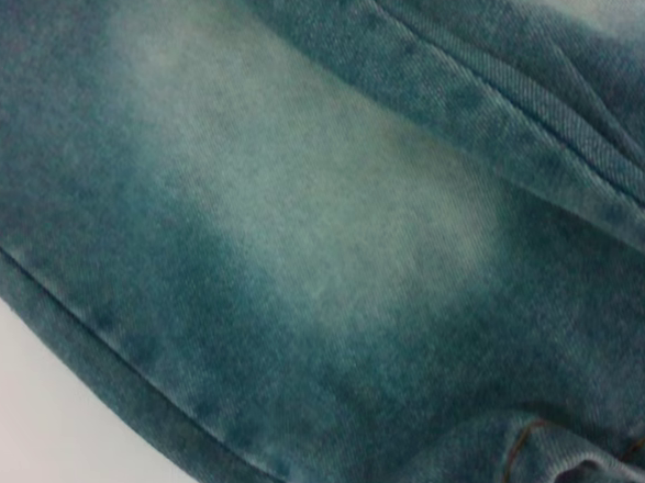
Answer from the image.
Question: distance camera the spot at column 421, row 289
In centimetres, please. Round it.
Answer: 21 centimetres

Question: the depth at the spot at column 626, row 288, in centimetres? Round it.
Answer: 20 centimetres

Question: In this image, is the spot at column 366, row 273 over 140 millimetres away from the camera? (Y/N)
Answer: Y

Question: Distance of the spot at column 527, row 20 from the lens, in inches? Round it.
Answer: 8 inches

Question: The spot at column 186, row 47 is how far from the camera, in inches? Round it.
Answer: 10 inches

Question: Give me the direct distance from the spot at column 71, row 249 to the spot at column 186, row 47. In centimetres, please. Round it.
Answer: 9 centimetres

